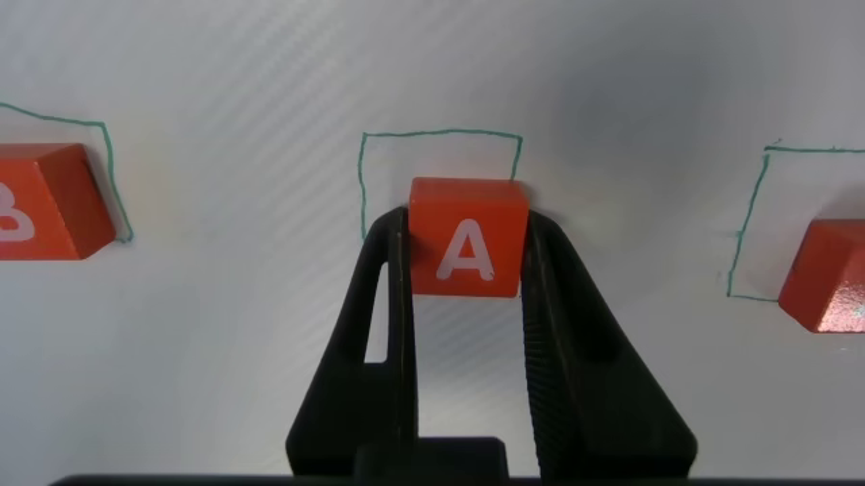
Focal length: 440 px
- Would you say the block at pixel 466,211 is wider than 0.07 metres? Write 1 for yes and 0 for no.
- 0
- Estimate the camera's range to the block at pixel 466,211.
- 0.11 metres
